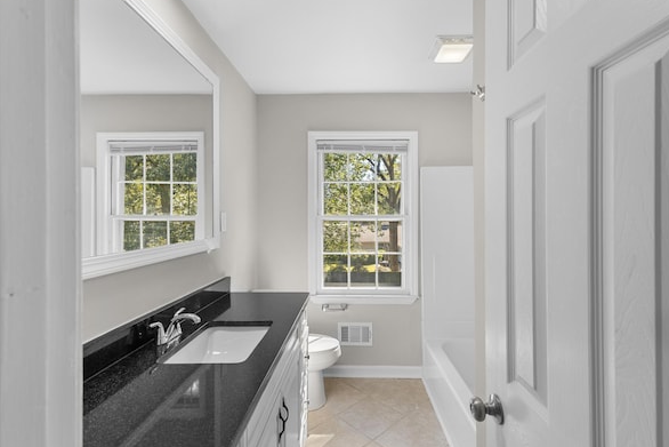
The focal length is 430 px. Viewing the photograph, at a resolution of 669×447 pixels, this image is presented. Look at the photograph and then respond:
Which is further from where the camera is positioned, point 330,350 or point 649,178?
point 330,350

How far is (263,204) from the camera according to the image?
3797 mm

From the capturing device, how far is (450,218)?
141 inches

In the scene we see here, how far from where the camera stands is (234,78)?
122 inches

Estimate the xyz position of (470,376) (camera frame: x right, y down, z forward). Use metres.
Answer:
(1.10, 1.23, 3.40)

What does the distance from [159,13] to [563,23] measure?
181 cm

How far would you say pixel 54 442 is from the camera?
1.08 feet

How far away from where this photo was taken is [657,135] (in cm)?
48

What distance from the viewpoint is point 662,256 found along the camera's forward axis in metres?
0.48

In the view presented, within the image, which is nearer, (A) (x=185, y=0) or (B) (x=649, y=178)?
(B) (x=649, y=178)

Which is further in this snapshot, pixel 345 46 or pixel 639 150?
pixel 345 46

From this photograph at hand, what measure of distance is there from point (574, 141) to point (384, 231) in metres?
3.21

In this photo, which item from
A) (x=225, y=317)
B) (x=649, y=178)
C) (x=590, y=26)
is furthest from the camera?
(x=225, y=317)

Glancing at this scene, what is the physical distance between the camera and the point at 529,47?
82cm

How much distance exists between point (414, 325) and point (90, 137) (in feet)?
9.77

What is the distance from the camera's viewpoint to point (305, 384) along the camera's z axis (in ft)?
8.36

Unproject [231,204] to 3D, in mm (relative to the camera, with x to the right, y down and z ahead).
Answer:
(-717, -134, 2992)

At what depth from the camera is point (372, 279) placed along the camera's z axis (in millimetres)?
3842

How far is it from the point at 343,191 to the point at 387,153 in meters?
0.52

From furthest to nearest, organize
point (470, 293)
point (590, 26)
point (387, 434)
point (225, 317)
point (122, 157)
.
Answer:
point (470, 293), point (387, 434), point (225, 317), point (122, 157), point (590, 26)

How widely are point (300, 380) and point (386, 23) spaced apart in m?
2.05

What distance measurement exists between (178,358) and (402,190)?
8.42ft

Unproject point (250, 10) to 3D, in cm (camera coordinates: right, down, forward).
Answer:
(-45, -114, 232)
